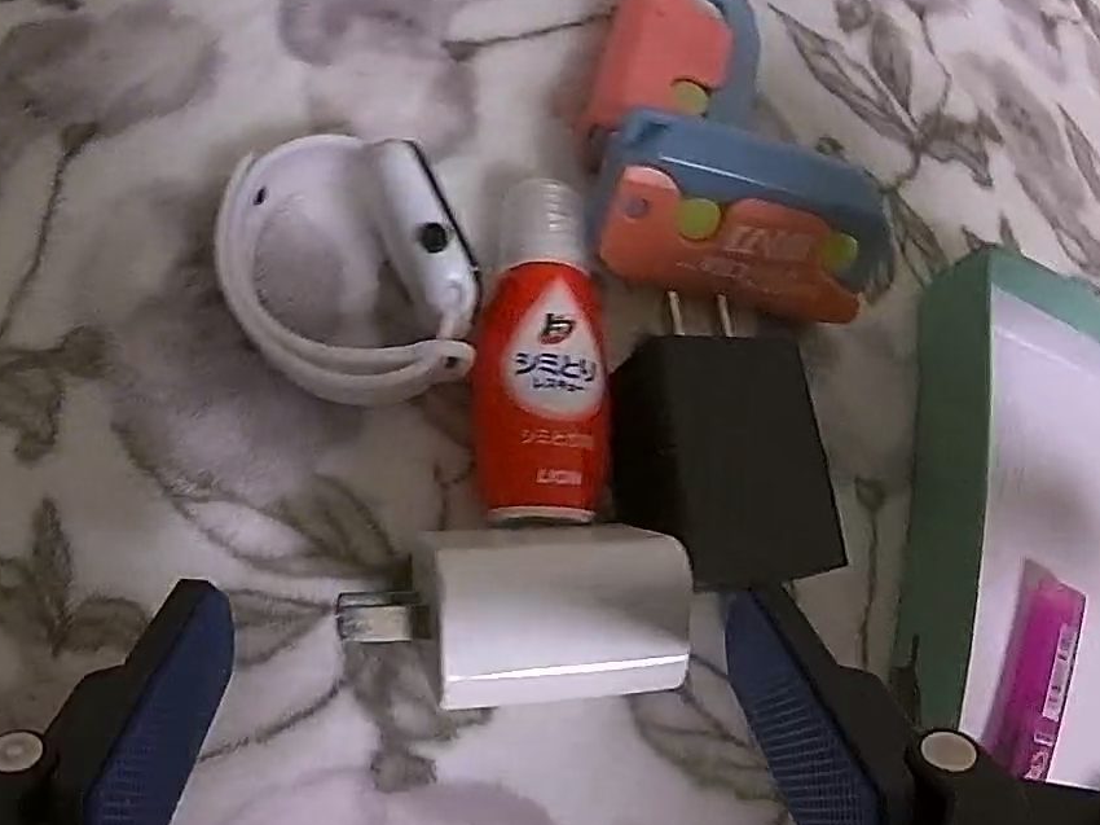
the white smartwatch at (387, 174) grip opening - 4.8 cm
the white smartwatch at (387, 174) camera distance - 15.1 cm
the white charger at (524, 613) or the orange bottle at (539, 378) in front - The white charger
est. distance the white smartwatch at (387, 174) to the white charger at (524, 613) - 8.6 cm
